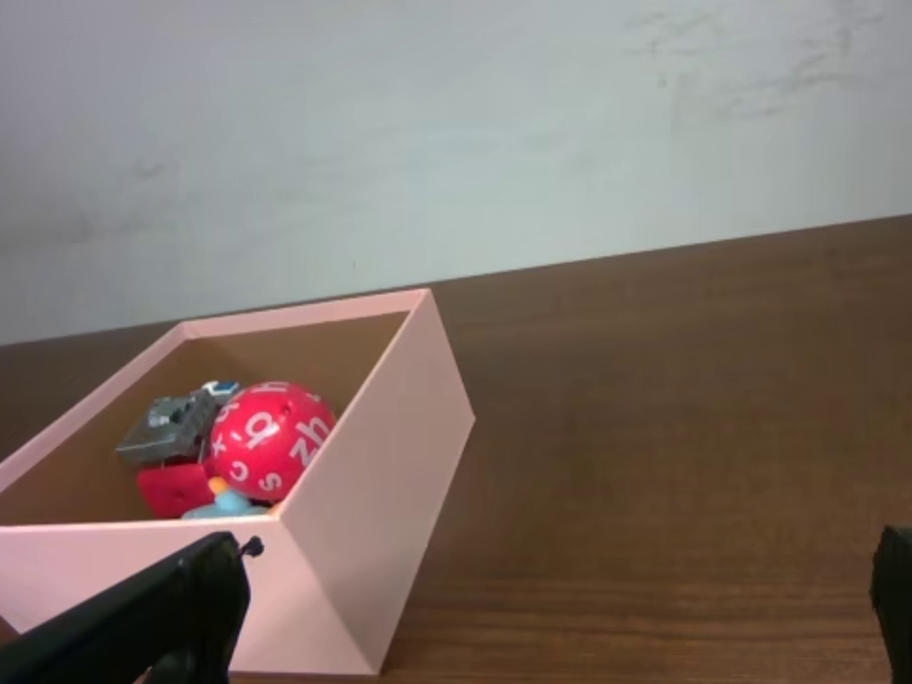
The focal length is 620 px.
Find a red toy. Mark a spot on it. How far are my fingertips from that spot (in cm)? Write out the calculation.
Where the fingertips would meet: pixel (542, 566), depth ≈ 9.5 cm
Red toy: pixel (272, 426), depth ≈ 31.0 cm
Ahead = object depth - fingertip depth = 31.0 - 9.5 = 21.5 cm
Right of the fingertips ≈ -13.6 cm
Down from the fingertips ≈ 0.9 cm
Total distance = √(ahead² + right² + down²) = √(21.5² + (-13.6)² + 0.9²) = 25.5 cm
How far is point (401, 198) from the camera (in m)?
0.64
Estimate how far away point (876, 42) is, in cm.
50.8
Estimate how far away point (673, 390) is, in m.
0.41
